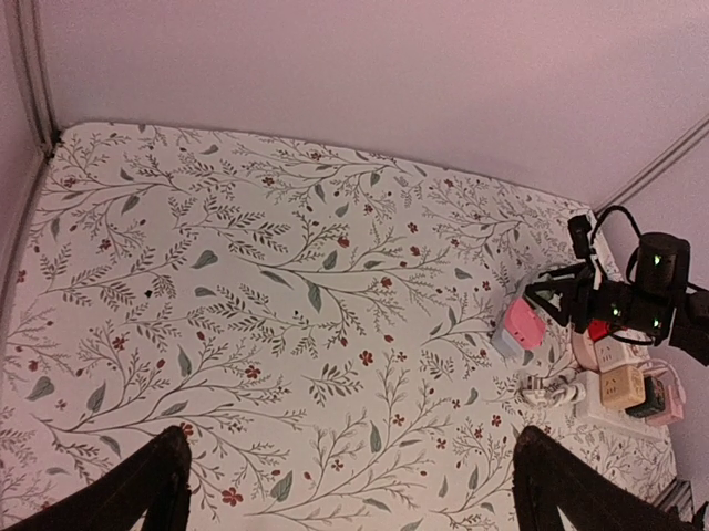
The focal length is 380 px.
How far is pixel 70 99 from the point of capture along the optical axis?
37.7 cm

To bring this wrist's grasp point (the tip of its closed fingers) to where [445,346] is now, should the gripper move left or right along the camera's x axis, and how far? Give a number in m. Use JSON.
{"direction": "right", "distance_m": 0.121}

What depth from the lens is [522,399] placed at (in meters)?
0.467

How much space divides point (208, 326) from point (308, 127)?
12.51 inches

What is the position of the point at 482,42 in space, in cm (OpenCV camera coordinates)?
(17.4, -28.7, 42.1)

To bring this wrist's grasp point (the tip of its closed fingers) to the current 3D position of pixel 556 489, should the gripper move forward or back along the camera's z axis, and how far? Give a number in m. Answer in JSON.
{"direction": "back", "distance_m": 0.024}

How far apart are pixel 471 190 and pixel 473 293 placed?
21.3 cm

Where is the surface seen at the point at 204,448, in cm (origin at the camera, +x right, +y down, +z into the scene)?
(-13.6, 17.5, 30.4)

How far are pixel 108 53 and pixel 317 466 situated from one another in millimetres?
521

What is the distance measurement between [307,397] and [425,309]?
195mm

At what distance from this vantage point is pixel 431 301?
1.600 ft

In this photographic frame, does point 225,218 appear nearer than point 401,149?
Yes

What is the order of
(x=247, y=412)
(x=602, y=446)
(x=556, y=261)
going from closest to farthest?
(x=247, y=412) < (x=602, y=446) < (x=556, y=261)

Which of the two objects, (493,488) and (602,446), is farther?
(602,446)

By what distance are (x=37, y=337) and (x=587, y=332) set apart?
2.498 ft

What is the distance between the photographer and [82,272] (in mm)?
331

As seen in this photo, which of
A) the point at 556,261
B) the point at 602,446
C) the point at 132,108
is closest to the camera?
the point at 132,108

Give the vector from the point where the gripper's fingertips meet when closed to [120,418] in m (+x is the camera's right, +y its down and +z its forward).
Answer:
(-0.214, 0.094, 0.192)

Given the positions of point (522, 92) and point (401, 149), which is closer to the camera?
point (522, 92)

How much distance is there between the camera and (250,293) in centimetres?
39.9

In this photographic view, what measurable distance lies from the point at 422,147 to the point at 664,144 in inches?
24.18

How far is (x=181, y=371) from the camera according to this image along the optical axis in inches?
13.04

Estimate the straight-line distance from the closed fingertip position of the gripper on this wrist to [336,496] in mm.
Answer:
296

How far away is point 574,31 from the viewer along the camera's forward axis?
0.400 meters

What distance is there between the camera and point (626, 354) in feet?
1.537

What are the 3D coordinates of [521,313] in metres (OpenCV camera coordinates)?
(0.236, 0.074, 0.484)

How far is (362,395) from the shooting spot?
39.1 cm
